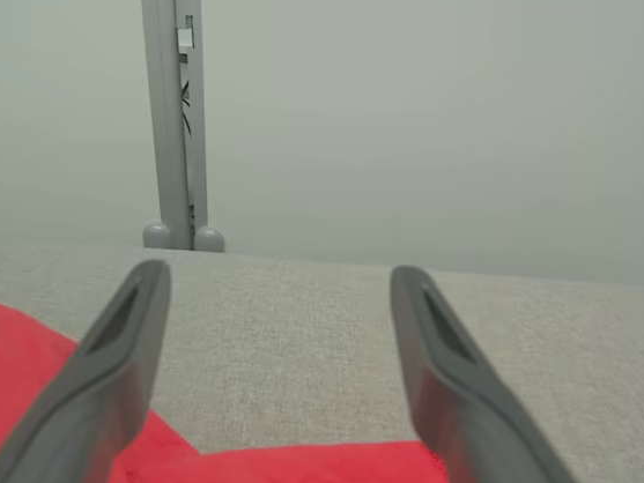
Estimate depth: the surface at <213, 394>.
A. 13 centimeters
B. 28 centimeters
B. 28 centimeters
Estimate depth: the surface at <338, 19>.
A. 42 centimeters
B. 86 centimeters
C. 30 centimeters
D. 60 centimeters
D. 60 centimeters
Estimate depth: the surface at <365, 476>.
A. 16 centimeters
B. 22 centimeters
B. 22 centimeters
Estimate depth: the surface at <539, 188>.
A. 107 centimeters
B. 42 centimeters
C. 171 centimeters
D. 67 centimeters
D. 67 centimeters
